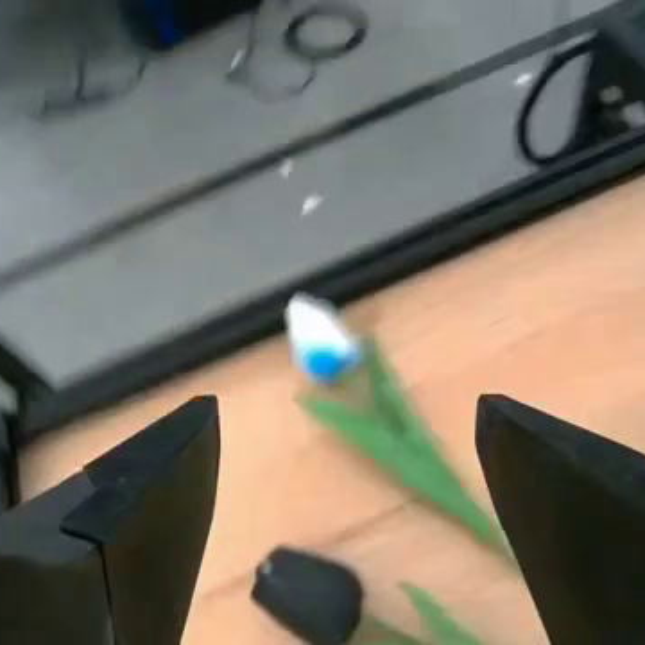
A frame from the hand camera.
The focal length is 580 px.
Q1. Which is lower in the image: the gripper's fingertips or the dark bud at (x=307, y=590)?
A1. the dark bud at (x=307, y=590)

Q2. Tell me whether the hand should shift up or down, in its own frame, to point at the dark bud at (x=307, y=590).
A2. down

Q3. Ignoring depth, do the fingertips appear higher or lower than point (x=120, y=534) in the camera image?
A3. higher

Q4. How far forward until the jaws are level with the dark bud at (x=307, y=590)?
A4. approx. 92 mm

